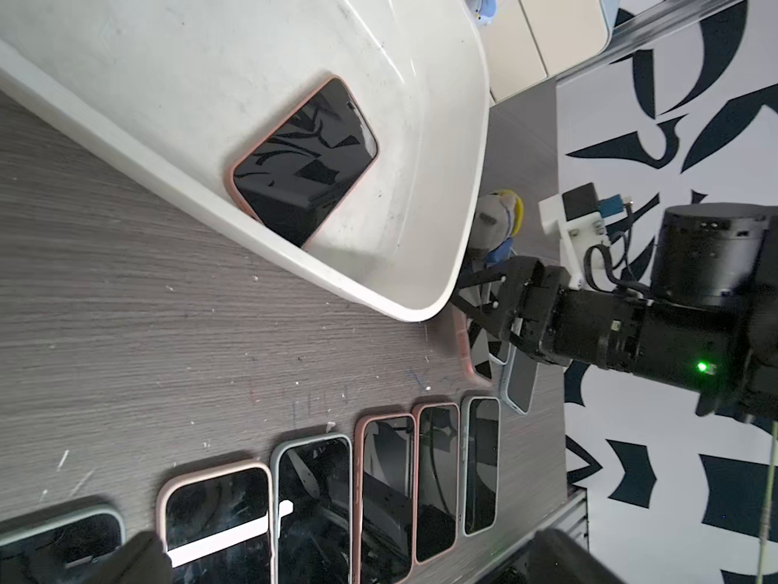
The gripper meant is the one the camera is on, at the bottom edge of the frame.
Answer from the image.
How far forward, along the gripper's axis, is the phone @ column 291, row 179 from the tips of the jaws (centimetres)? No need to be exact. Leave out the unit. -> 25
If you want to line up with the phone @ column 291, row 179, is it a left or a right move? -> left
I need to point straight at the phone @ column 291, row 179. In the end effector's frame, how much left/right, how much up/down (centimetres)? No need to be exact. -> left: 4, then up: 5
